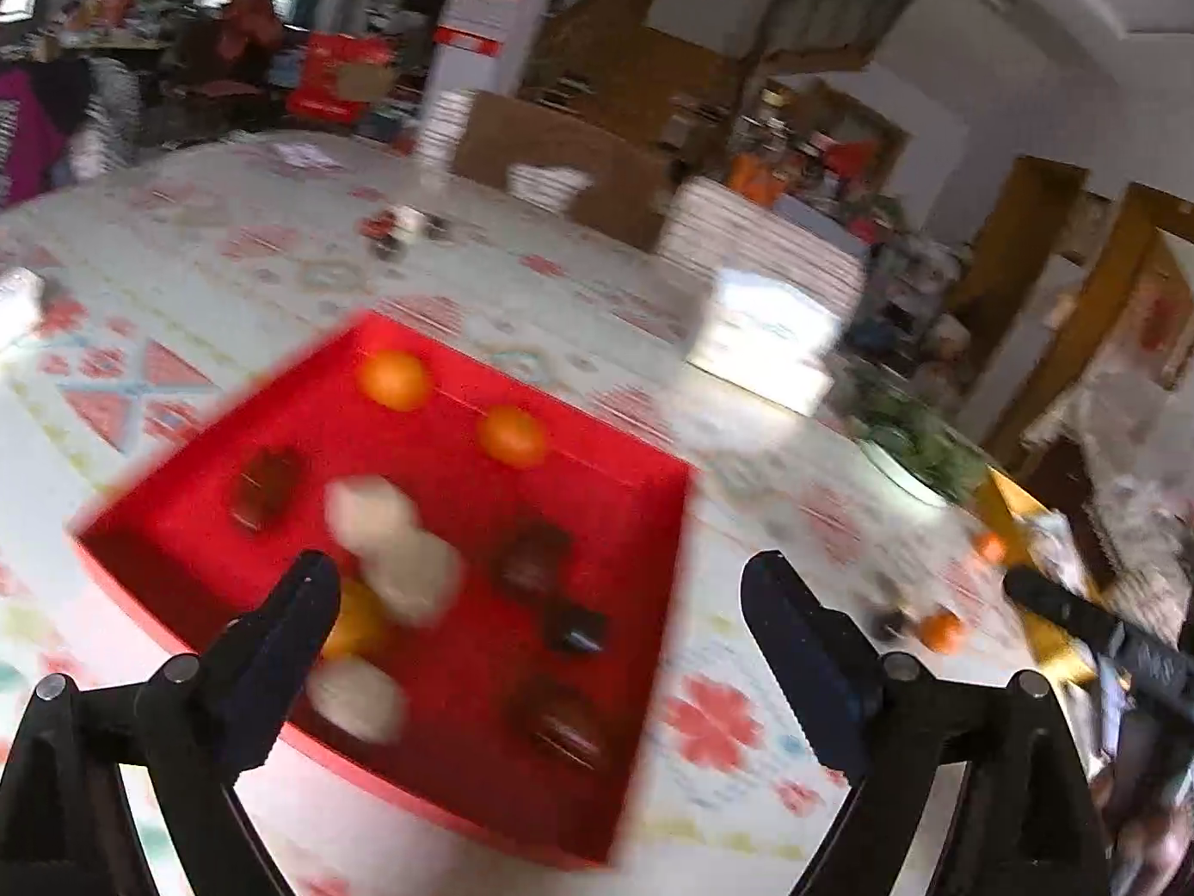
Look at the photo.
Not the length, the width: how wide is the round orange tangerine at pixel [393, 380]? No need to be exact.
Approx. 0.04 m.

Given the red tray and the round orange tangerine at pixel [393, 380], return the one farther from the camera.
The round orange tangerine.

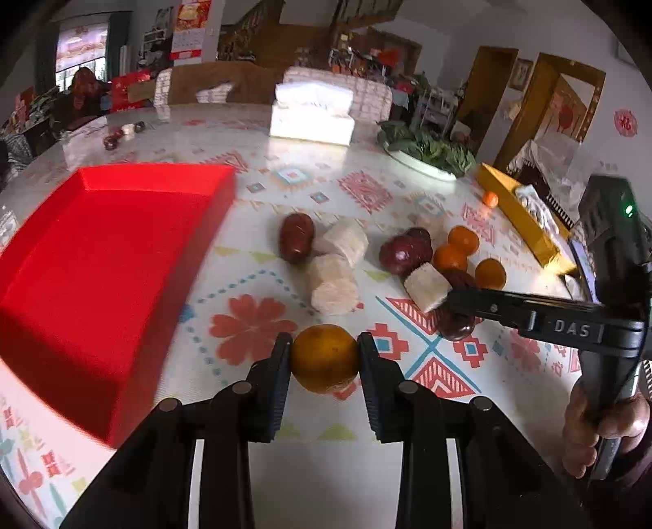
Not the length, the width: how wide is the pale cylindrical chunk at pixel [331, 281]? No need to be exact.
Approx. 0.03 m.

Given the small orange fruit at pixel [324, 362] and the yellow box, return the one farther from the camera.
The yellow box.

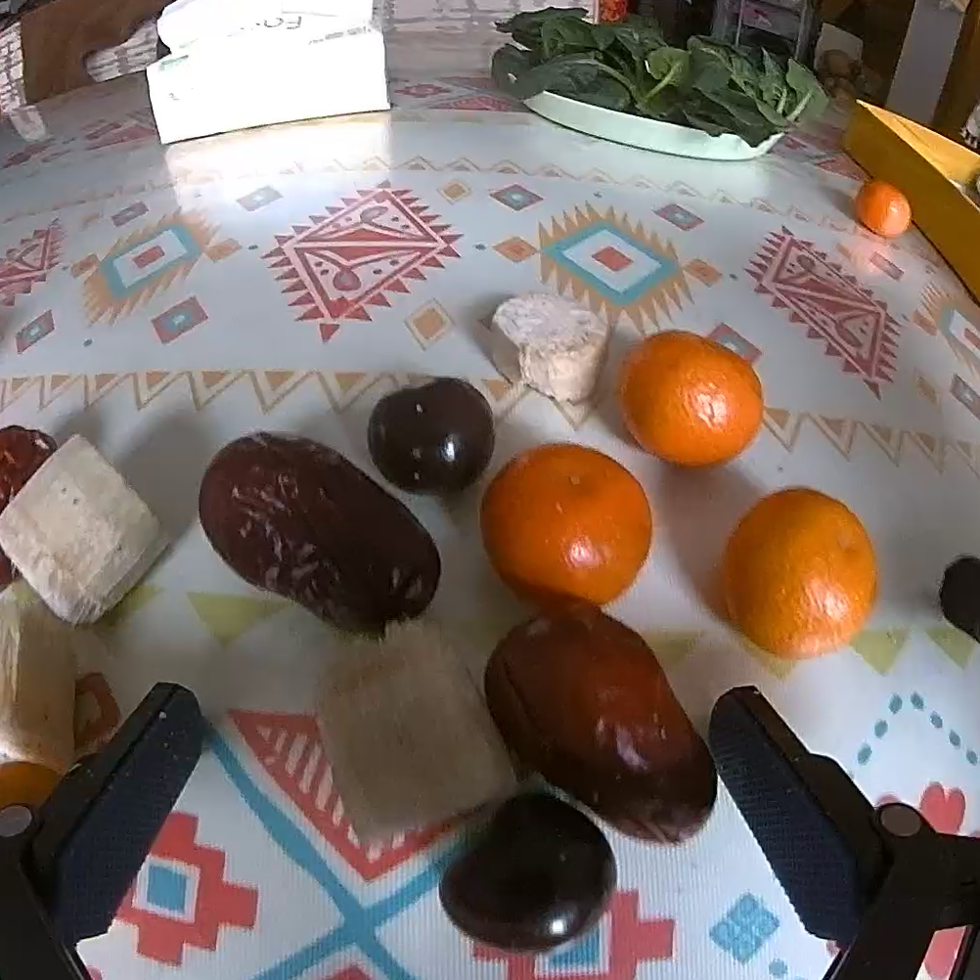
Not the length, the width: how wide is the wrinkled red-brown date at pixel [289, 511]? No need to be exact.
Approx. 0.03 m.

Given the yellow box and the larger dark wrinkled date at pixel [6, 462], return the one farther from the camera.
The yellow box.

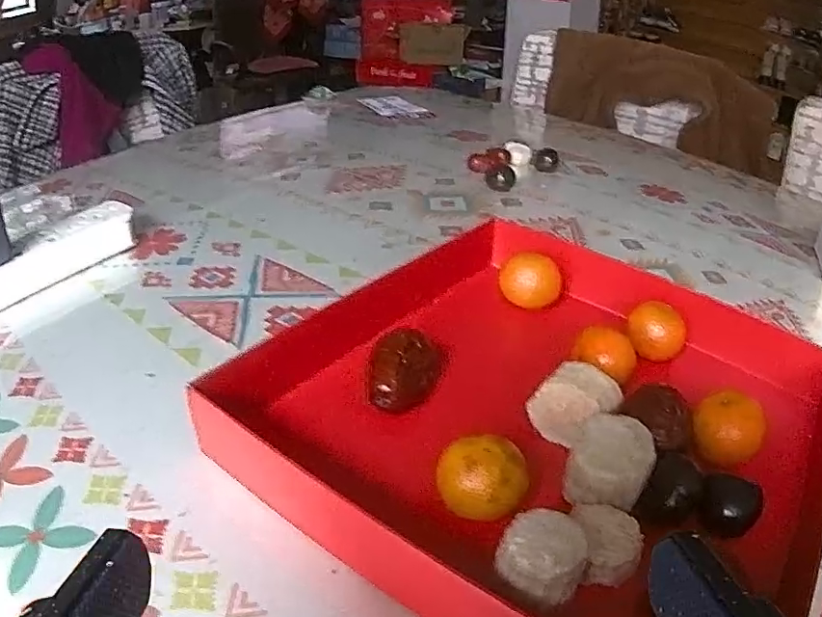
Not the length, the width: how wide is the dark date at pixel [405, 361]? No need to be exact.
Approx. 0.03 m.

